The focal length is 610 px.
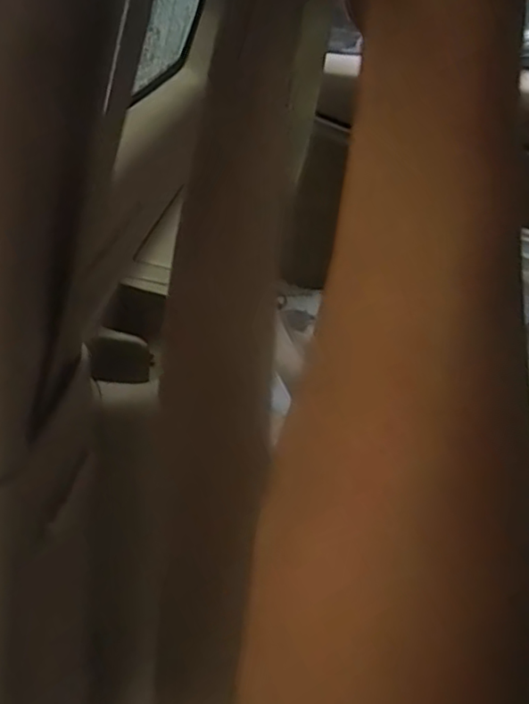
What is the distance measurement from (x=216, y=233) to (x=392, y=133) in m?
0.103

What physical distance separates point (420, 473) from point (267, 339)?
112mm

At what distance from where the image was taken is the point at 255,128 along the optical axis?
0.219m

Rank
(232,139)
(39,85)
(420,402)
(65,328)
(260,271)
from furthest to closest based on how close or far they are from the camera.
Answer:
(65,328)
(260,271)
(232,139)
(39,85)
(420,402)

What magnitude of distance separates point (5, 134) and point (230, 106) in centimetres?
7.9

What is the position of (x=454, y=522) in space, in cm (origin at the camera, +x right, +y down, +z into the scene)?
(4.6, 4.1, 15.3)

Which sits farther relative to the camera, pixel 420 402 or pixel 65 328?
pixel 65 328

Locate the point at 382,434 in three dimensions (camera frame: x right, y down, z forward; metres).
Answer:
(0.029, 0.020, 0.153)

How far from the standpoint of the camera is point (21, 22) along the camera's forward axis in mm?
182

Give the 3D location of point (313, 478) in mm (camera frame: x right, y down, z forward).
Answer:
(12, 32, 158)

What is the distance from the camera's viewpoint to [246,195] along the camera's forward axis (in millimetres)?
233

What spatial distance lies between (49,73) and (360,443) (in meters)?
0.159

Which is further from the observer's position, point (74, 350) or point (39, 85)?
point (74, 350)

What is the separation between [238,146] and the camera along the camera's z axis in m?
0.222

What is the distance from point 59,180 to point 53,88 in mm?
36

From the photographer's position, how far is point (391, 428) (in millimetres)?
153

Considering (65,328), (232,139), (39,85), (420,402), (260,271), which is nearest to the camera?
(420,402)

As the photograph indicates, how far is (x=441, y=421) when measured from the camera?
149mm

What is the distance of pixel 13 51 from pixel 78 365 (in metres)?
0.228

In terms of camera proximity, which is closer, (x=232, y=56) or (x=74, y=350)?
(x=232, y=56)

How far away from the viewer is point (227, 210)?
9.23 inches

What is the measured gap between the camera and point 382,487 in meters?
0.152

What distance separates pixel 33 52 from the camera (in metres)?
0.189
